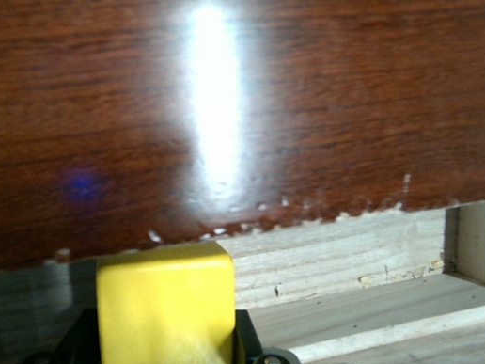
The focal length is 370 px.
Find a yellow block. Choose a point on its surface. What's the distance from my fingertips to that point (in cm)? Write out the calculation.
Where the fingertips would meet: pixel (169, 329), depth ~ 16.4 cm
Yellow block: pixel (165, 313), depth ~ 12.9 cm
Ahead = object depth - fingertip depth = 12.9 - 16.4 = -3.5 cm
Right of the fingertips ~ 0.1 cm
Down from the fingertips ~ -1.8 cm
Total distance = sqrt(ahead**2 + right**2 + down**2) = sqrt((-3.5)**2 + 0.1**2 + (-1.8)**2) = 3.9 cm
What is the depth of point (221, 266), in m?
0.133
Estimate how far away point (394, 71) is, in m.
0.097
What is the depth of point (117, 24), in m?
0.081
